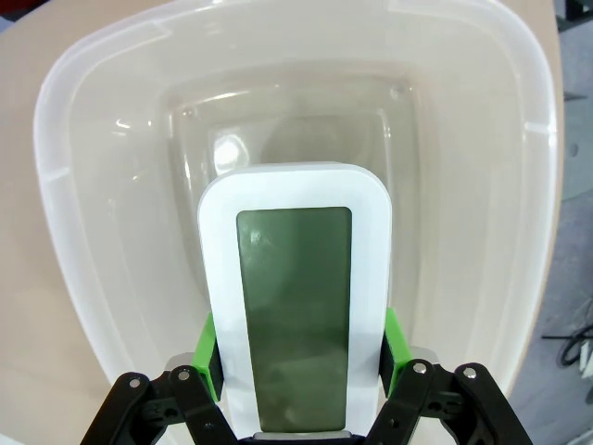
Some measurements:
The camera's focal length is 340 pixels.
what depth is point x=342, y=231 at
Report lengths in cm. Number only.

10.7

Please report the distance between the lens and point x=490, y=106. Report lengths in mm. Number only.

134

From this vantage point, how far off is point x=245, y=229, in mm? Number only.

106

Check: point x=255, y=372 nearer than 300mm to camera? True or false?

True.

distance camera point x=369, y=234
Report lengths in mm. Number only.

107

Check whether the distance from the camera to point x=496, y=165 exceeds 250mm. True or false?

False.

